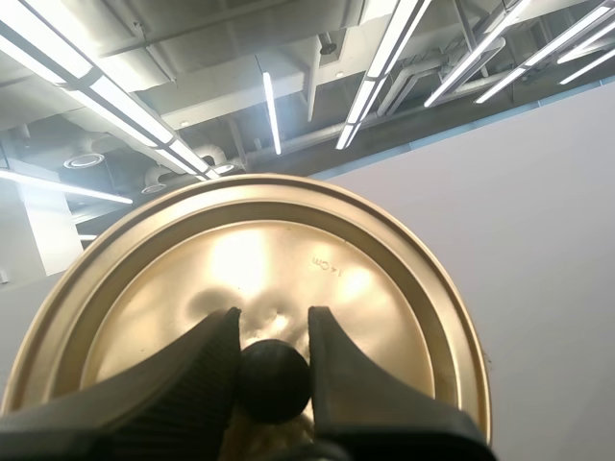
distance camera to pixel (473, 71) ... 4.64 m
pixel (282, 66) camera distance ... 3.79 m
farther from camera (pixel (578, 53) vs pixel (226, 46)) ... Pixel (578, 53)
pixel (578, 53) / pixel (473, 71) distance ... 1.56 m
